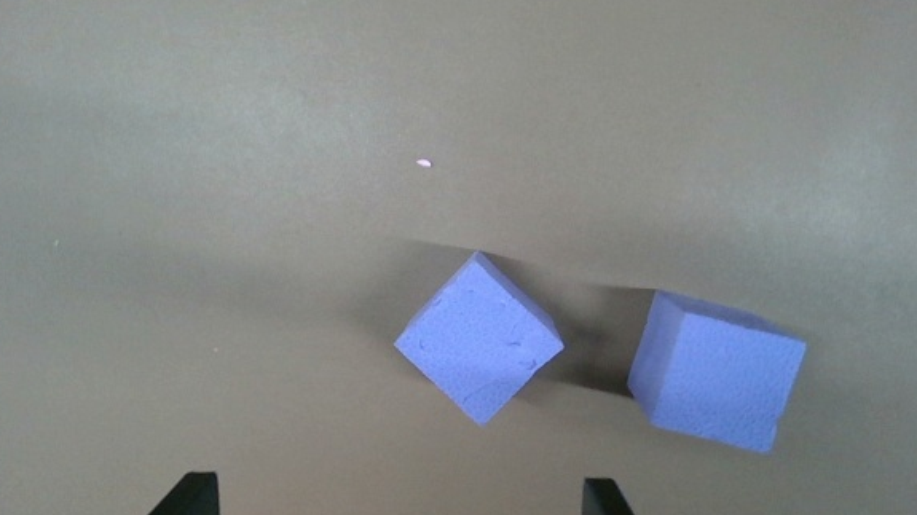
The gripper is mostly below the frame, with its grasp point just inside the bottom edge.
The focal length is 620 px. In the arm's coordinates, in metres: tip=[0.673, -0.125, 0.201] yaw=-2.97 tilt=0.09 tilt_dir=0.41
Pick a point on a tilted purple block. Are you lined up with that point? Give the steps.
Tilted purple block: at (479, 338)
Where the gripper would land: (444, 370)
Error right in the image ≈ 0.018 m
Error up in the image ≈ 0.016 m
Image right, in the arm's axes = (cos(yaw), sin(yaw)) = (cos(-2.97), sin(-2.97)) = (-0.985, -0.171)
Image up, in the arm's axes = (-sin(yaw), cos(yaw)) = (0.171, -0.985)
Move = error right × image right + error up × image up = 0.018 × (-0.985, -0.171) + 0.016 × (0.171, -0.985) = (-0.015, -0.019) m
Target = tip + move = (0.673, -0.125) + (-0.015, -0.019) = (0.658, -0.144) m
Length of the move = √((-0.015)² + (-0.019)²) = 0.024 m
Lined up (within 0.02 m)? 0.024 ≥ 0.02, so no
